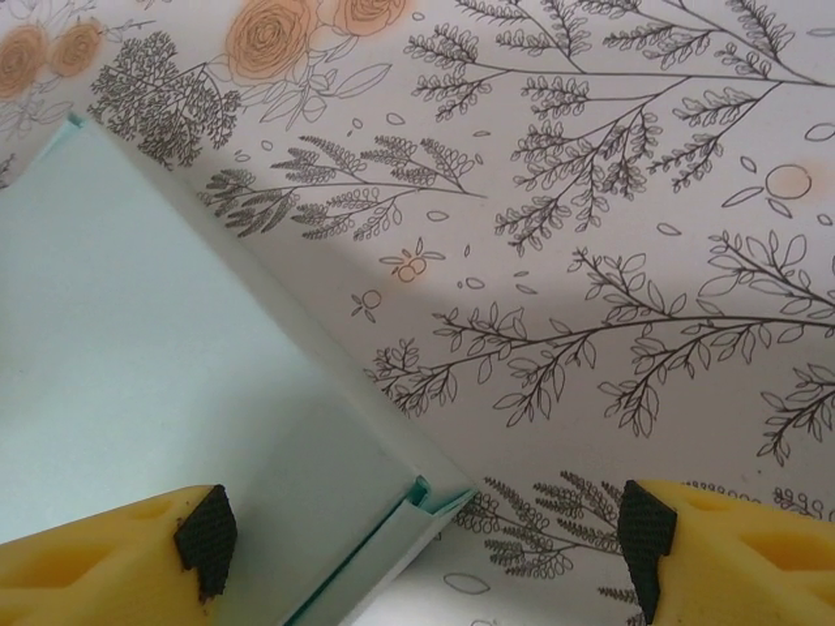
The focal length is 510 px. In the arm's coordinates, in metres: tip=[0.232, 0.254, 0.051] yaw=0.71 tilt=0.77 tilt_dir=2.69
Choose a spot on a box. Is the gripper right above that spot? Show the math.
Box: at (163, 368)
Going straight down, the gripper lands at: (436, 504)
Offset right in the image ≈ -0.062 m
Offset up in the image ≈ 0.029 m
Image right, in the arm's axes = (cos(yaw), sin(yaw)) = (cos(0.71), sin(0.71)) = (0.758, 0.652)
Image up, in the arm's axes = (-sin(yaw), cos(yaw)) = (-0.652, 0.758)
Move = offset right × image right + offset up × image up = -0.062 × (0.758, 0.652) + 0.029 × (-0.652, 0.758) = (-0.066, -0.018) m
Goal = tip + move = (0.232, 0.254) + (-0.066, -0.018) = (0.166, 0.236) m
Length of the move = √((-0.066)² + (-0.018)²) = 0.068 m
Lined up (within 0.02 m)? 0.068 ≥ 0.02, so no
